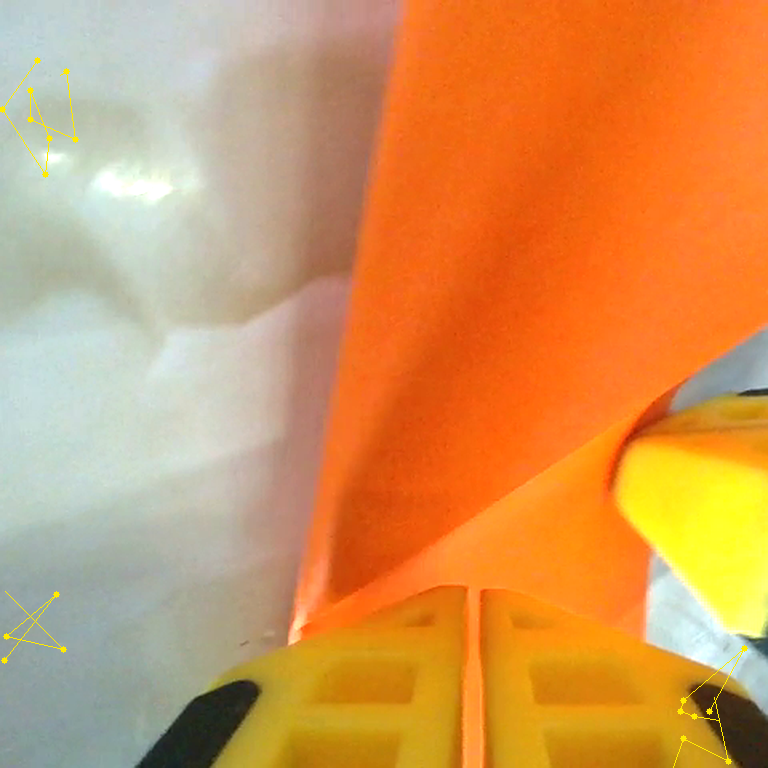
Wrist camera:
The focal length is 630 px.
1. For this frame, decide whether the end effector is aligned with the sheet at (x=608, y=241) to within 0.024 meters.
no
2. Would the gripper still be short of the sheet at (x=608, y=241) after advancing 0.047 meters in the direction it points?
no
